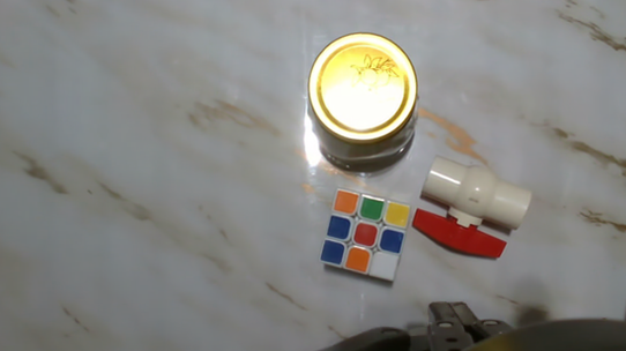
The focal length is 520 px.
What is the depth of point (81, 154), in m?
0.42
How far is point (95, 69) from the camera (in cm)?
42.8
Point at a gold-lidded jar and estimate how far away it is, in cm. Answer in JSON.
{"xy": [364, 88], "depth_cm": 33.7}
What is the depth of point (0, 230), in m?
0.42
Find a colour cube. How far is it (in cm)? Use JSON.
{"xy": [369, 221], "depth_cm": 36.4}
